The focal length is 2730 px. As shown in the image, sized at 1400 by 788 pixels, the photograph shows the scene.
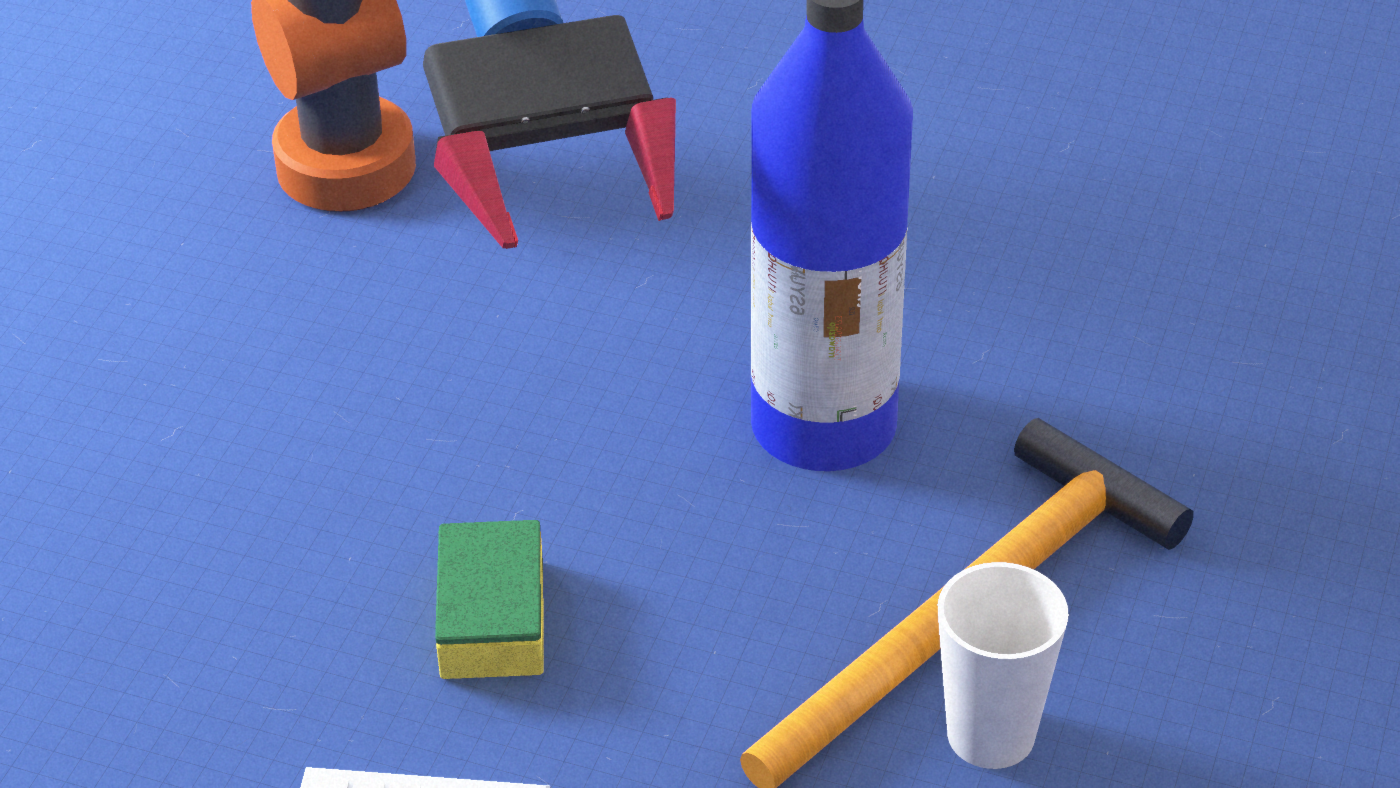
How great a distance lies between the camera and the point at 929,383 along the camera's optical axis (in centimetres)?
166.7

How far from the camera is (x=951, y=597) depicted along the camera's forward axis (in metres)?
1.414

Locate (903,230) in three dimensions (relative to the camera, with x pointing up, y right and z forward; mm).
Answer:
(91, 113, 1522)

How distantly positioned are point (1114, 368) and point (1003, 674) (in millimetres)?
347

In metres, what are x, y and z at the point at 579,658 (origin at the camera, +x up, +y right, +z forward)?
(-0.146, -0.067, 1.508)

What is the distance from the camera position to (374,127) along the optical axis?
1785 mm

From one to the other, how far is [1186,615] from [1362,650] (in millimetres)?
97

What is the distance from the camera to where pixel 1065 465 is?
5.194 feet

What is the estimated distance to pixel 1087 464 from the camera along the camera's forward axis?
157.8 centimetres

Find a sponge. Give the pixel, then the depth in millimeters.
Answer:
(489, 599), 1493 millimeters

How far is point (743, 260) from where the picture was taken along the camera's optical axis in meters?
1.754

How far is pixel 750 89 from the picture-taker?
1.887 meters

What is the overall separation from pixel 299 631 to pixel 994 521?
40.3cm

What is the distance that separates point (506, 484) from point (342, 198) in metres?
0.278

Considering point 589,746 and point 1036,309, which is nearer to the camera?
point 589,746

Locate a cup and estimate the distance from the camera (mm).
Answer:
(994, 684), 1390 mm

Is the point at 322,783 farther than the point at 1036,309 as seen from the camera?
No

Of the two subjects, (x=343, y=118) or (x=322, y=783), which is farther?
(x=343, y=118)

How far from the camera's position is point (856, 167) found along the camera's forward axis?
1459mm
